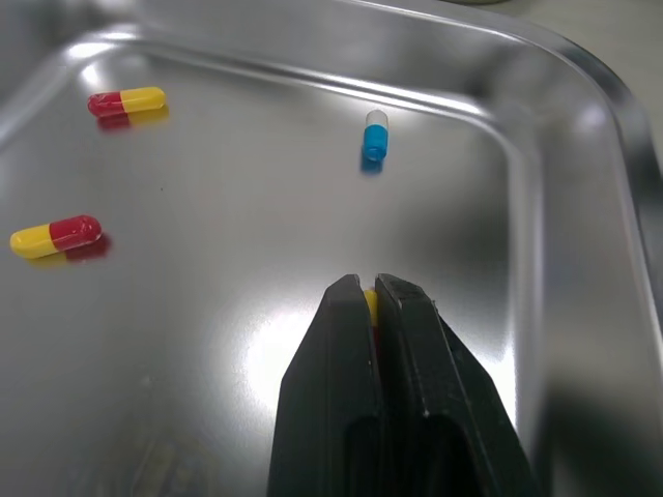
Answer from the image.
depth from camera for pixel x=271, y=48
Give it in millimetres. around 148mm
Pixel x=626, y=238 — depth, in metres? around 0.094m
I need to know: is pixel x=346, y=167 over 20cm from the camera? no
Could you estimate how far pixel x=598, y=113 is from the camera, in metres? around 0.116m
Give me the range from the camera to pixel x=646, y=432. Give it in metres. around 0.073m
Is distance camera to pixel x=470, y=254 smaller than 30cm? yes
